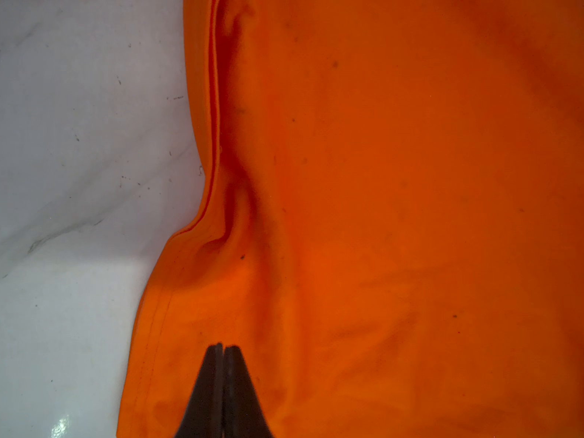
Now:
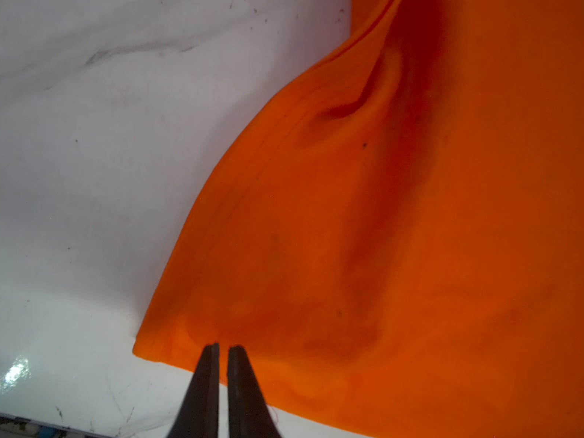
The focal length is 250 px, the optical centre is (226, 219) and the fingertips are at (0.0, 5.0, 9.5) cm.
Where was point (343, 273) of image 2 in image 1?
[254, 349]
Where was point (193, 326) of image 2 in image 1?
[158, 412]
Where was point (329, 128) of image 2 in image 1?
[211, 256]
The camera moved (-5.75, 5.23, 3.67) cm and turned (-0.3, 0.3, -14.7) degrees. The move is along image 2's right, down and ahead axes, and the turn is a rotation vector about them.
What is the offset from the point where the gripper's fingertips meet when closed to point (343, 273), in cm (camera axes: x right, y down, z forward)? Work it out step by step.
Same point in image 1: (254, 349)
Lens distortion: small
Corrected for the turn = (254, 349) rotated by (0.3, -0.3, 14.7) degrees = (219, 350)
Shift in x = 219 - 343 = -124 px
Pixels from centre = 219 - 226 = -7 px
Depth = (focal length * move right - pixels from centre * move ahead) / shift = (250 * (-5.75) - (-7) * 3.67) / (-124) = (-1437.5 - (-25.69)) / (-124) = -1411.81 / (-124) = 11.4 cm
Right of the camera = (x - centre x) * depth / focal length = (343 - 226) * 11.4 / 250 = 5.3 cm
Down from the camera = (y - centre y) * depth / focal length = (273 - 219) * 11.4 / 250 = 2.5 cm
From the fingertips = (right, down, depth) - fingertips = (5.3, 2.5, 11.4) - (0.0, 5.0, 9.5) = (5.3, -2.5, 1.9) cm
If I closed now, would that point be between the fingertips? no
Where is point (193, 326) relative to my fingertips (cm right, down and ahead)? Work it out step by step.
Same point in image 1: (158, 412)
Lens distortion: small
Corrected for the turn = (158, 412) rotated by (0.3, -0.3, 14.7) degrees = (110, 387)
Shift in x = 110 - 193 = -83 px
Pixels from centre = 110 - 226 = -116 px
Depth = (focal length * move right - pixels from centre * move ahead) / shift = (250 * (-5.75) - (-116) * 3.67) / (-83) = (-1437.5 - (-425.72)) / (-83) = -1011.78 / (-83) = 12.2 cm
Right of the camera: about -1.6 cm
Down from the camera: about 4.9 cm
From the fingertips = (right, down, depth) - fingertips = (-1.6, 4.9, 12.2) - (0.0, 5.0, 9.5) = (-1.6, -0.1, 2.7) cm
If I closed now, would that point be between the fingertips? no
